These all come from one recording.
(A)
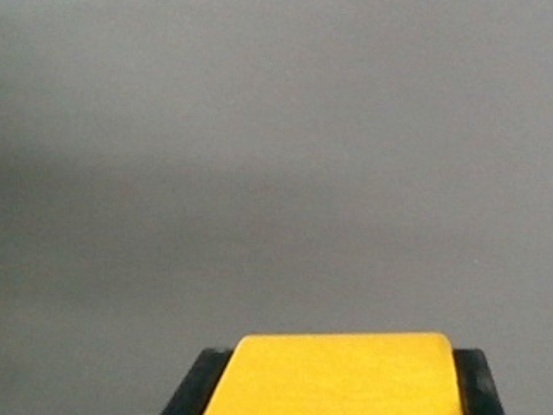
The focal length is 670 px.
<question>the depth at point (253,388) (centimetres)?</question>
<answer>13.2 cm</answer>
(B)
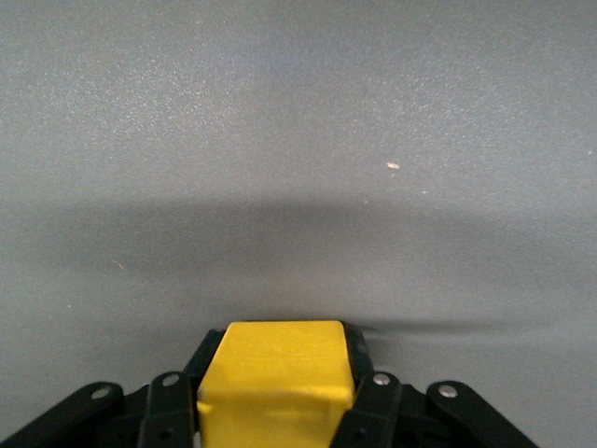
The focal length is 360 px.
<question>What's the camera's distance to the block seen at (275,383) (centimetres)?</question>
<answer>10.6 cm</answer>
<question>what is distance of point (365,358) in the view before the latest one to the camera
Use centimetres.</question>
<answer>13.7 cm</answer>
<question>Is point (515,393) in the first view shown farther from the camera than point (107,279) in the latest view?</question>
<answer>yes</answer>
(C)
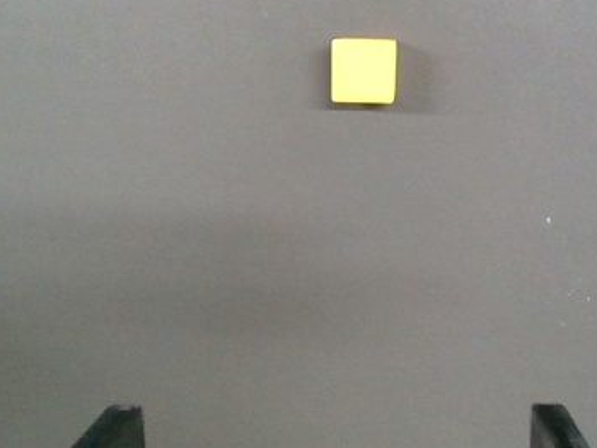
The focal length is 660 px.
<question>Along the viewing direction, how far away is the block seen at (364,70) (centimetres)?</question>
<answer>52.0 cm</answer>
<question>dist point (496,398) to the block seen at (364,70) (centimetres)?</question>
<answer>34.0 cm</answer>
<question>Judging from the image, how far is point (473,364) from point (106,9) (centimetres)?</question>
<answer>46.7 cm</answer>
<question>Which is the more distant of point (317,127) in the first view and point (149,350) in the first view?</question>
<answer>point (149,350) in the first view</answer>
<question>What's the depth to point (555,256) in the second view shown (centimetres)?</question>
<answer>14.4 cm</answer>
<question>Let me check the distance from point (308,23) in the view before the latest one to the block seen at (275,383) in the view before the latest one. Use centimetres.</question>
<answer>12.7 cm</answer>
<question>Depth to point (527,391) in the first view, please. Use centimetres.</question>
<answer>60.9 cm</answer>
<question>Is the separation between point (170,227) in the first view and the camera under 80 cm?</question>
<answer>yes</answer>
